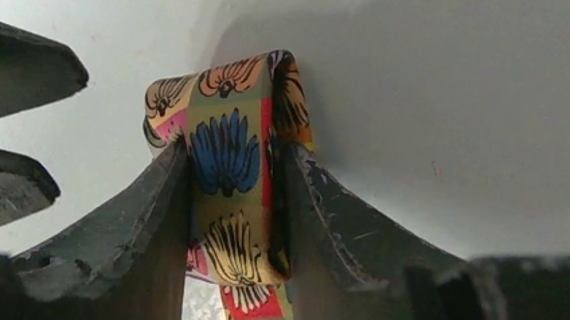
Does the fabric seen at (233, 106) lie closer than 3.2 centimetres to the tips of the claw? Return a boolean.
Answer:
True
